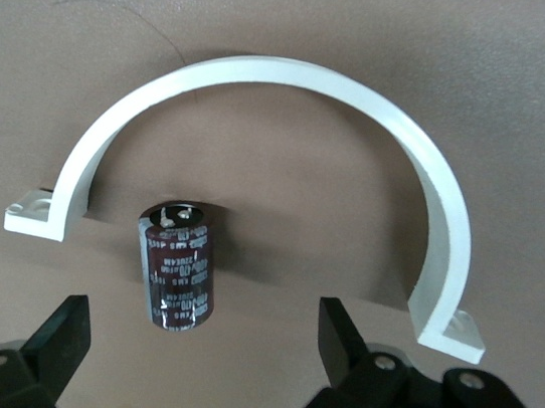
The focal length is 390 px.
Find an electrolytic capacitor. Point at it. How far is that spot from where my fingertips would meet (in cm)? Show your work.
Where the fingertips would meet: at (204, 318), depth ≈ 16.4 cm
Electrolytic capacitor: at (176, 266), depth ≈ 15.0 cm
Ahead = object depth - fingertip depth = 15.0 - 16.4 = -1.4 cm
Right of the fingertips ≈ -1.0 cm
Down from the fingertips ≈ -2.5 cm
Straight-line distance = √(ahead² + right² + down²) = √((-1.4)² + (-1.0)² + (-2.5)²) = 3.0 cm
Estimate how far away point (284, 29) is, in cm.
14.1
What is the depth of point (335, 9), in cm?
13.7
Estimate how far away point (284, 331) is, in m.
0.190
